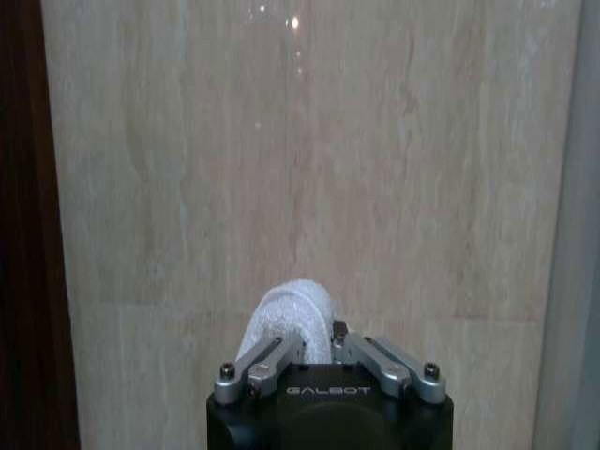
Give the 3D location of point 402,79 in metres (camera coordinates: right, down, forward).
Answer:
(0.096, -0.111, 0.292)

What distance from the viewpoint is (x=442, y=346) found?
315 millimetres

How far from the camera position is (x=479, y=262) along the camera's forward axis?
0.308 meters

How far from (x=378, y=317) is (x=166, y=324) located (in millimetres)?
227

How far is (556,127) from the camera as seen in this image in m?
0.290

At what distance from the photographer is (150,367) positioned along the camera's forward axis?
0.333 m

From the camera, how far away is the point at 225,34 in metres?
0.292

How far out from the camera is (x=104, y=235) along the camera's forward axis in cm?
32.0

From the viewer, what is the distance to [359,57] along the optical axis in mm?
291

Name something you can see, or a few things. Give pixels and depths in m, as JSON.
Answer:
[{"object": "towel", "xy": [292, 317], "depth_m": 0.171}]

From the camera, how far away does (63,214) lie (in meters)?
0.317

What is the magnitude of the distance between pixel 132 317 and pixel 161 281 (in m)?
0.046

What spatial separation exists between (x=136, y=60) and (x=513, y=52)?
0.367 metres

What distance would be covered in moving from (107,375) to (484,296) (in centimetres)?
41.3

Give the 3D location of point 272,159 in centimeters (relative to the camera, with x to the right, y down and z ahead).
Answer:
(-3.2, -5.5, 30.6)
